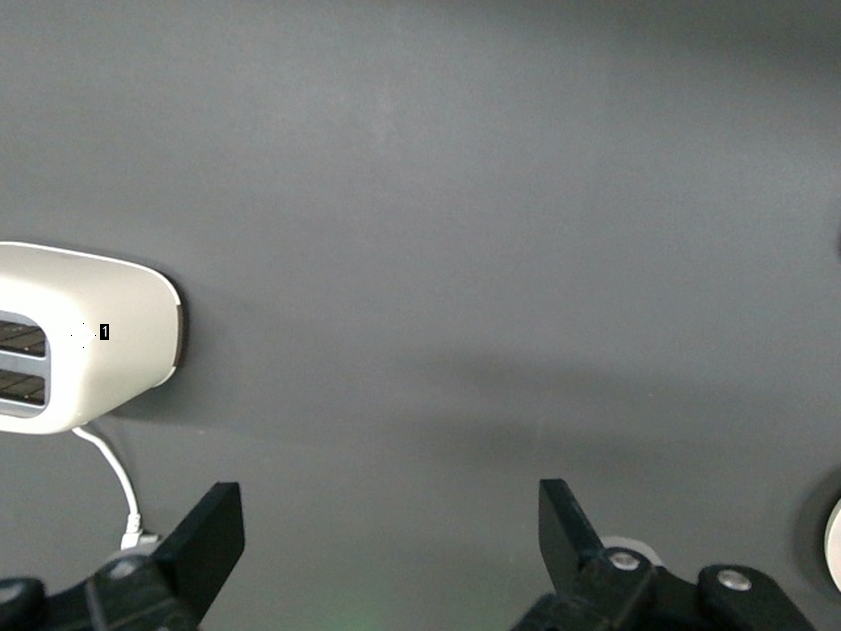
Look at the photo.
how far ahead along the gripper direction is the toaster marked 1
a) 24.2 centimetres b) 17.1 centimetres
a)
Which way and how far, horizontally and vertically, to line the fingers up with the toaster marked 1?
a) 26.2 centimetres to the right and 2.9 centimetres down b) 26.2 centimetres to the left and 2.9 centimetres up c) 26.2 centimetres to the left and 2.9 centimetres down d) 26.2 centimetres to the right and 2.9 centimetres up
b)
